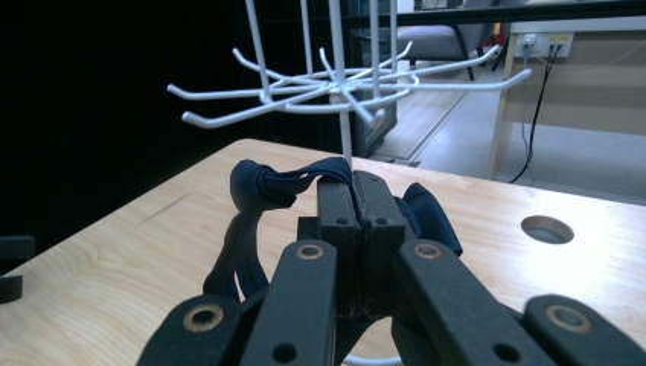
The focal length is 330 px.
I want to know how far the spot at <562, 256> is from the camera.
32.9 centimetres
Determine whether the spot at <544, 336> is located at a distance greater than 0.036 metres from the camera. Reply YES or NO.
YES
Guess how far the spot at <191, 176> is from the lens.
57.2 centimetres
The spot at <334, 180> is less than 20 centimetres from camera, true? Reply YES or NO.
YES
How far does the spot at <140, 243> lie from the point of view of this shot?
42.7 centimetres
